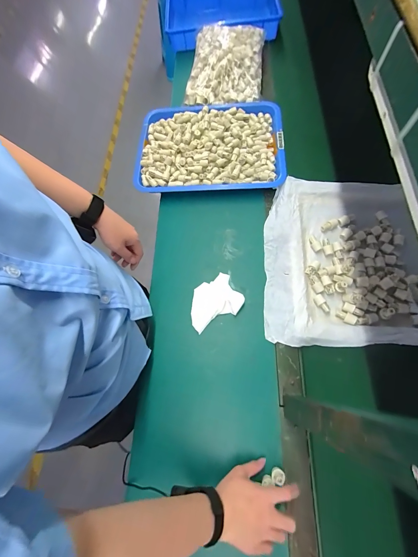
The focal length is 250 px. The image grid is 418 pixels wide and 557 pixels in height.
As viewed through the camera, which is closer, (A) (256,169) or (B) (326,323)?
(B) (326,323)

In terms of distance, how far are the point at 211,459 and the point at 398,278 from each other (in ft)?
1.89

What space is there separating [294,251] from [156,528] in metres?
0.56

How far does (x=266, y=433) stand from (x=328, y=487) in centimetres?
20.6

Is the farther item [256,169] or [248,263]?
[256,169]

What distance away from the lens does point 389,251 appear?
622mm

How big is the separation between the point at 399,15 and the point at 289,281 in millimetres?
456

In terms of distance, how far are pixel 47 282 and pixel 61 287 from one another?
14 millimetres

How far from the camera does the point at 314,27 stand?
0.62m

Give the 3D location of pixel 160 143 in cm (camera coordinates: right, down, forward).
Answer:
(-15.0, -41.9, 78.7)

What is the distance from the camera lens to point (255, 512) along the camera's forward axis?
0.41 m

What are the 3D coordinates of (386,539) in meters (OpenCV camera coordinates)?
(0.325, 0.477, 0.465)

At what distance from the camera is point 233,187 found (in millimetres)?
704

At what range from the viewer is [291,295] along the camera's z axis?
0.60 m

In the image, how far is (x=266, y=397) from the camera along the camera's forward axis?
0.55 metres

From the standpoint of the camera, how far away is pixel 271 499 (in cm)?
41.9

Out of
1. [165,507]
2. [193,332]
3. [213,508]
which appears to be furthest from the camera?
[193,332]

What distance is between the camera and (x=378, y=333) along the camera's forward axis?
21.76 inches

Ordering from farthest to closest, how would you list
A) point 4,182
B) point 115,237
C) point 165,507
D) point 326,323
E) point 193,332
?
point 193,332, point 326,323, point 115,237, point 165,507, point 4,182

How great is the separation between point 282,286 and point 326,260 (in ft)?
0.43

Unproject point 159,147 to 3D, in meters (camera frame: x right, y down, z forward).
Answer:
(-0.151, -0.401, 0.779)

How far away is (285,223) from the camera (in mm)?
660

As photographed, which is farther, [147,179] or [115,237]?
[147,179]
